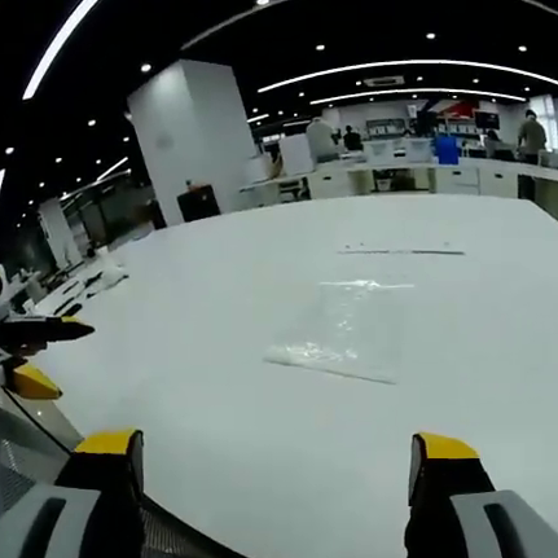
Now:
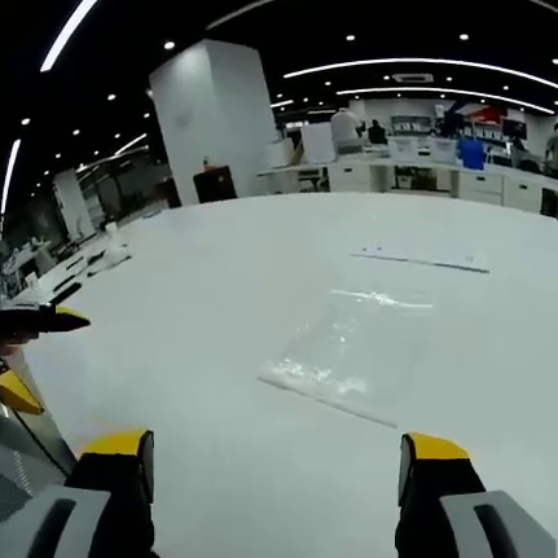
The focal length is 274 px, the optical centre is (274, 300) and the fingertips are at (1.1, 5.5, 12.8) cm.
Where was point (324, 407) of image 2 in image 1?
[324, 375]
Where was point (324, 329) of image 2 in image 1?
[317, 315]
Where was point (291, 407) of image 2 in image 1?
[295, 378]
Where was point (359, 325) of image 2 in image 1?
[349, 309]
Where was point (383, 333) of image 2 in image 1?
[372, 313]
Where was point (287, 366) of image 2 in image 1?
[287, 346]
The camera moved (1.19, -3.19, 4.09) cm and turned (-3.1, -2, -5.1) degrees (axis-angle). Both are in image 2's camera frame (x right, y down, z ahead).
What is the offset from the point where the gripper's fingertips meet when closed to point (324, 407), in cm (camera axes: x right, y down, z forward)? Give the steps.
Match in image 1: (324, 375)
Lens distortion: small
With the camera's turn undone = (324, 375) rotated by (3.1, 2, 5.1) degrees = (327, 364)
Shift in y = 364 − 407 = -43 px
Pixels from centre = 364 − 300 = 64 px
Depth = (focal length × move down − pixels from centre × move ahead) ÷ shift = (274 × (-3.19) − 64 × 4.09) ÷ (-43) = (-874.06 − 261.76) ÷ (-43) = -1135.82 ÷ (-43) = 26.4 cm
Right of the camera ≈ 5.1 cm
Down from the camera ≈ 11.0 cm
Offset = (right, down, depth) − fingertips = (5.1, 11.0, 26.4) − (1.1, 5.5, 12.8) = (4.0, 5.5, 13.6) cm
Would the fingertips close on that exact spot? no
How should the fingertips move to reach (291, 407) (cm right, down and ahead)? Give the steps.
Match in image 1: (295, 378)
Lens distortion: small
With the camera's turn undone = (295, 378) rotated by (3.1, 2, 5.1) degrees = (298, 364)
Shift in y = 364 − 407 = -43 px
Pixels from centre = 364 − 300 = 64 px
Depth = (focal length × move down − pixels from centre × move ahead) ÷ shift = (274 × (-3.19) − 64 × 4.09) ÷ (-43) = (-874.06 − 261.76) ÷ (-43) = -1135.82 ÷ (-43) = 26.4 cm
Right of the camera ≈ 1.8 cm
Down from the camera ≈ 10.9 cm
Offset = (right, down, depth) − fingertips = (1.8, 10.9, 26.4) − (1.1, 5.5, 12.8) = (0.7, 5.4, 13.6) cm
Would the fingertips close on that exact spot? no
